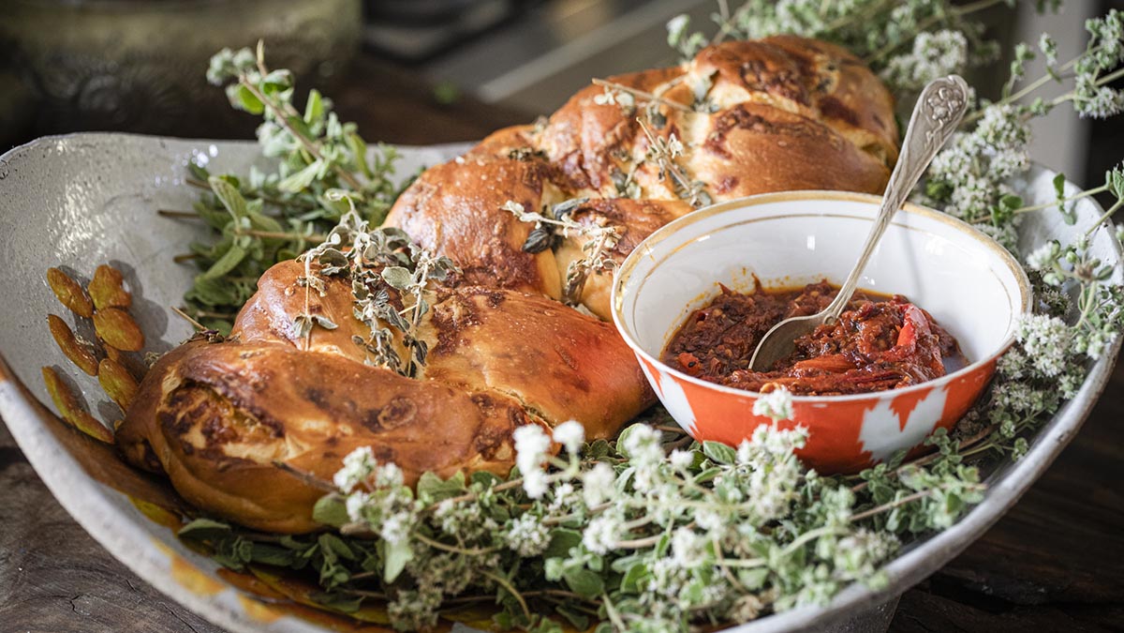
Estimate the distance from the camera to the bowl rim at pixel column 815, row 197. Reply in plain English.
The distance between the lens and the bowl rim at pixel column 815, row 197 is 56.6 cm.
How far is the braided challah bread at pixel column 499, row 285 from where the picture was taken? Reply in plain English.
By my estimate, the braided challah bread at pixel column 499, row 285 is 56.5 cm from the camera.
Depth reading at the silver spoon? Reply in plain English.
The silver spoon is at a depth of 54.8 cm.
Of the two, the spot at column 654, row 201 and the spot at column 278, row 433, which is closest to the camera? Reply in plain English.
Of the spot at column 654, row 201 and the spot at column 278, row 433, the camera is closer to the spot at column 278, row 433.
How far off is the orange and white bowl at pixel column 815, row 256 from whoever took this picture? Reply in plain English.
The orange and white bowl at pixel column 815, row 256 is at a depth of 57.3 cm.
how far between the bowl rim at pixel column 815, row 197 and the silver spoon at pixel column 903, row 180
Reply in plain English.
From the bowl rim at pixel column 815, row 197 to the silver spoon at pixel column 903, row 180 it is 3.2 cm.
